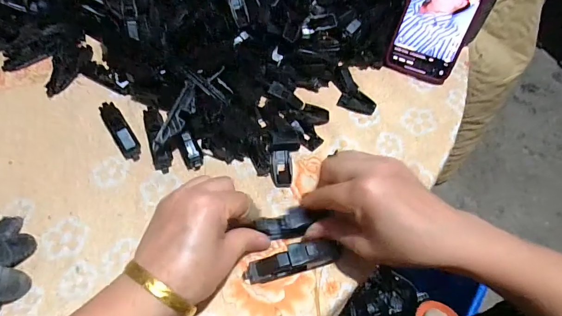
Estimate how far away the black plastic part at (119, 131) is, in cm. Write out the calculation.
Endpoints: (103, 102), (137, 159)
True size ~ 6.9 cm
Size in the image = sqrt((137 - 103)**2 + (159 - 102)**2) = 66 px
Focal length ~ 350 px
Distance = focal length * true size / size in the image = 350 * 6.9 / 66 = 36.6 cm
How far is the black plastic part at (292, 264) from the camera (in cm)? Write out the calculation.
Endpoints: (243, 275), (341, 246)
True size ~ 8.3 cm
Size in the image = sqrt((341 - 243)**2 + (275 - 246)**2) = 102 px
Distance = focal length * true size / size in the image = 350 * 8.3 / 102 = 28.5 cm
